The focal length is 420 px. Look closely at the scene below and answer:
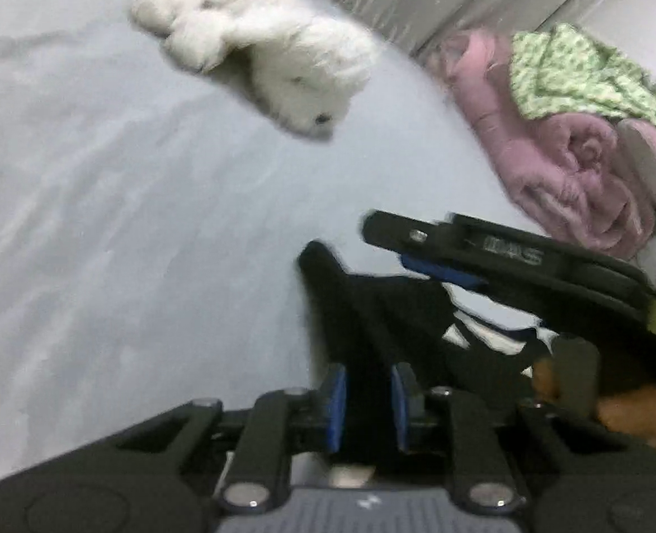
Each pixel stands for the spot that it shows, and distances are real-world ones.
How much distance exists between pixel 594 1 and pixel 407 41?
1118 mm

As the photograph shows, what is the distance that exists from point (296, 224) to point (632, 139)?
0.857m

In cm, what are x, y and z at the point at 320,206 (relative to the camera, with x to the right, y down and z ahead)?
(-0.6, -4.7, 32.9)

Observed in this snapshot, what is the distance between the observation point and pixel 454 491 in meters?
0.058

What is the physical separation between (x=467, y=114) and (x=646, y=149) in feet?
1.644

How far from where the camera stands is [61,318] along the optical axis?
0.147 meters

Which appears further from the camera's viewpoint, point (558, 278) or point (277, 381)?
point (277, 381)

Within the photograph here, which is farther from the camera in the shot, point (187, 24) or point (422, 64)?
point (422, 64)

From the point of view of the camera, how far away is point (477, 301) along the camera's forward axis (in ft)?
1.332

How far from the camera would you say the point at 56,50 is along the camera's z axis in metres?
0.234

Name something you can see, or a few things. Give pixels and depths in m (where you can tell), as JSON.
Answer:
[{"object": "black garment", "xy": [373, 311]}, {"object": "bed", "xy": [93, 216], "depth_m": 0.188}]

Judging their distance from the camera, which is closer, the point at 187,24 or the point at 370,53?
the point at 187,24

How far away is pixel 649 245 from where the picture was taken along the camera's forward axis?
89.2 cm

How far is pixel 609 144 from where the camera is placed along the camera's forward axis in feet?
2.492

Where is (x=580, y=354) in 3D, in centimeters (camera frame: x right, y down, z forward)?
(10.3, 3.6, 14.7)

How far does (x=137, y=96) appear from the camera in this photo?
26.5 cm

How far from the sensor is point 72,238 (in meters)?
0.172

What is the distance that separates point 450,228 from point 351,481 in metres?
0.128
